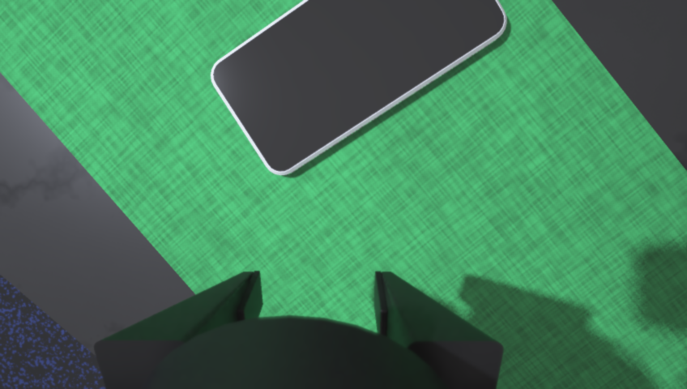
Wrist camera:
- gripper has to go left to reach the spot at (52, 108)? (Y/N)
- Y.
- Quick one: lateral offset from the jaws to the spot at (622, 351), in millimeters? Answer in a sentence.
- The left/right gap between the gripper fingers and the spot at (622, 351) measures 168 millimeters right.
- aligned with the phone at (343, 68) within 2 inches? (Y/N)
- N.
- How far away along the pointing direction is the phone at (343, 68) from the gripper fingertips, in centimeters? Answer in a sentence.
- Along the gripper's pointing direction, the phone at (343, 68) lies ahead of the fingertips by 8.6 centimeters.
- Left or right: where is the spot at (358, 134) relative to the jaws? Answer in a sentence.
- From the hand's current position, the spot at (358, 134) is to the right.
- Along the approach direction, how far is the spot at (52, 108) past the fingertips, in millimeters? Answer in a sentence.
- Only counting the approach direction, the spot at (52, 108) is forward of the fingertip plane by 96 millimeters.
